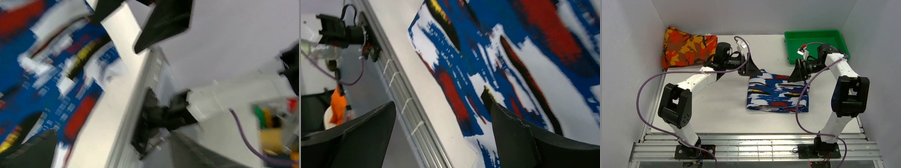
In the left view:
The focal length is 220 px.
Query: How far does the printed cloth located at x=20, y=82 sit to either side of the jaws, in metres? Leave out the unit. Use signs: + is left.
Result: 0.122
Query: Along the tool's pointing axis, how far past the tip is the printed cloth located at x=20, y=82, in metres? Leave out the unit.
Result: 0.118
